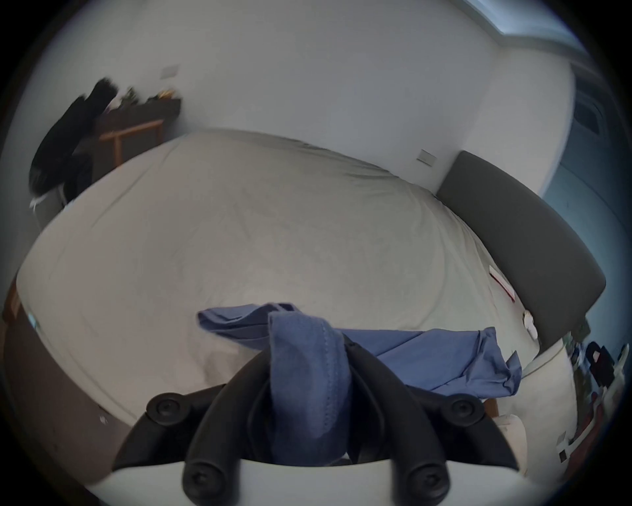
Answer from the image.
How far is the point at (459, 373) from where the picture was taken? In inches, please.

The distance from the camera to the point at (459, 373) is 9 in.

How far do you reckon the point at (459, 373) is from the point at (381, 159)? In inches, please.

The 3D distance between the point at (459, 373) and the point at (381, 159) comes to 56 in.

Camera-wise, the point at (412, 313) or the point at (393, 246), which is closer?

In the comparison between the point at (412, 313) and the point at (393, 246), the closer to the camera is the point at (412, 313).

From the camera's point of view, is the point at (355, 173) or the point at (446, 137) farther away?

Comparing how far the point at (446, 137) and the point at (355, 173) are from the camera, the farther is the point at (446, 137).

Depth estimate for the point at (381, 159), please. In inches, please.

From the viewpoint of this photo, the point at (381, 159) is 50 in away.

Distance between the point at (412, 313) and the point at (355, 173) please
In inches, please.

Measured in 3D, the distance from the point at (412, 313) to the point at (355, 173) is 32 in.

